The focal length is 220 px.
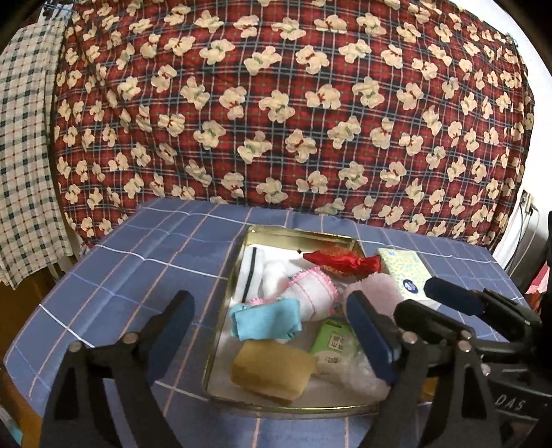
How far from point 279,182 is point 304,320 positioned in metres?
0.358

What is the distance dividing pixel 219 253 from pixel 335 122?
357mm

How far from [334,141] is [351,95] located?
0.374ft

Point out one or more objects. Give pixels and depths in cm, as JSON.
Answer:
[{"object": "gold metal tray", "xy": [218, 332], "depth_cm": 20.3}, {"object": "tan sponge", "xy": [271, 372], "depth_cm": 13.6}, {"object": "green packet", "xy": [331, 341], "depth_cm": 19.9}, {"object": "red bear-print quilt", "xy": [293, 98], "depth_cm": 40.0}, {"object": "red pouch", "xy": [342, 261], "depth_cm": 28.4}, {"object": "tissue pack", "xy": [406, 272], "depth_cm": 28.4}]

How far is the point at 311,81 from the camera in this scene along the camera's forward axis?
1.242 feet

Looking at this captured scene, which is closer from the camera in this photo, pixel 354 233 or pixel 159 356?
pixel 159 356

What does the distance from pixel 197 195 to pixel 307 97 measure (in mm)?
372

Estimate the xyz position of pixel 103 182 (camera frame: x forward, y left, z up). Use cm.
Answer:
(52.4, 55.1, 14.4)

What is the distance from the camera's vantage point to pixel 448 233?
21.37 inches

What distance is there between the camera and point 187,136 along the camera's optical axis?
1.467 feet

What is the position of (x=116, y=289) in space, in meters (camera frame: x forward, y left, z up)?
(0.243, 0.234, -0.094)

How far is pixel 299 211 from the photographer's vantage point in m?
0.545

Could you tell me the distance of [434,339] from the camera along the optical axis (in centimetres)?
7.8

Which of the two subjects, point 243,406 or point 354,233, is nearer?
point 243,406

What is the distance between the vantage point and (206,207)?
1.698 feet

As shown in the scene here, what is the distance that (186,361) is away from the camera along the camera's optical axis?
0.185 meters

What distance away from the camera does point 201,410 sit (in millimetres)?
138

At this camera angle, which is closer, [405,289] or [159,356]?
[159,356]
